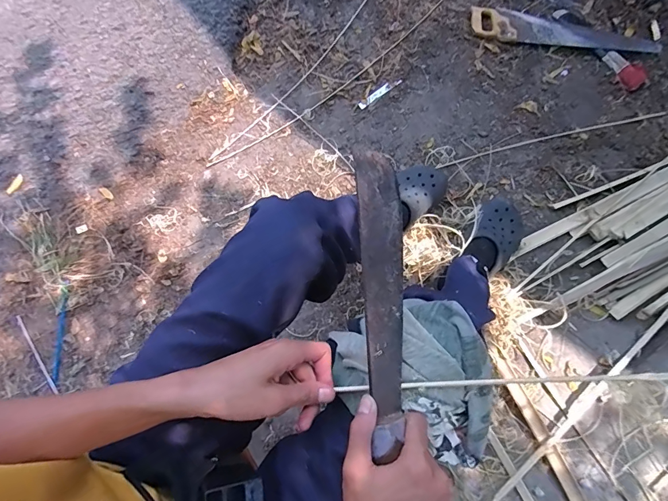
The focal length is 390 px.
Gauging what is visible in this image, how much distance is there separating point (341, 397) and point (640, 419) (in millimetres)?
765

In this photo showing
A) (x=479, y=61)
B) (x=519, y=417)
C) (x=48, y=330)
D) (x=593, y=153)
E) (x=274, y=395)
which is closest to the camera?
(x=274, y=395)

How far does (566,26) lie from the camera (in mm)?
1175

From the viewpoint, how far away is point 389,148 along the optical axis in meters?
1.080

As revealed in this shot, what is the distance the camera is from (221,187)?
1040mm

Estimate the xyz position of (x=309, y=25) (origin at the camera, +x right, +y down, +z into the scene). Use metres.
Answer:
(-0.075, -0.693, 1.212)

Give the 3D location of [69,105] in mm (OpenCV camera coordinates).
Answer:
(-709, -389, 1055)

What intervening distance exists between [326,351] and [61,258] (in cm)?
86.2

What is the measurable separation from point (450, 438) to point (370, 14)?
1238 mm

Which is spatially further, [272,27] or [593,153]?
[272,27]

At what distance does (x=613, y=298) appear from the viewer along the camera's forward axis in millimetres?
908

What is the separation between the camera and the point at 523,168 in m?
1.051

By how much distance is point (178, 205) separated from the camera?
40.29 inches

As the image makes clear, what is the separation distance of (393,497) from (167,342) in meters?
0.285

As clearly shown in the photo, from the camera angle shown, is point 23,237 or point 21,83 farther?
point 21,83

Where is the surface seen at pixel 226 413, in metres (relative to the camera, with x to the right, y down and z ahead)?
(-0.095, 0.143, 0.346)

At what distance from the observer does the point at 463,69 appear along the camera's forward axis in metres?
1.165

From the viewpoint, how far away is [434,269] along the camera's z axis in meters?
0.909

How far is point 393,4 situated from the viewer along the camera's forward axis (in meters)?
1.227

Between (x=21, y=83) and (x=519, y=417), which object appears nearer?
(x=519, y=417)

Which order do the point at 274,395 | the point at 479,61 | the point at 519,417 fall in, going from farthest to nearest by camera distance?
the point at 479,61 → the point at 519,417 → the point at 274,395

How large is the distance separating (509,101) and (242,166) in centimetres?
77.5

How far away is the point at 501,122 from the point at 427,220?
1.366 ft
